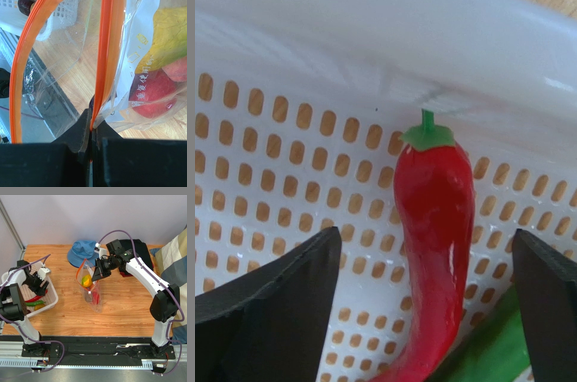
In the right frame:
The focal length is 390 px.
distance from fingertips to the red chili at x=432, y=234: 1.1 cm
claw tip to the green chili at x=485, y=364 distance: 7.9 cm
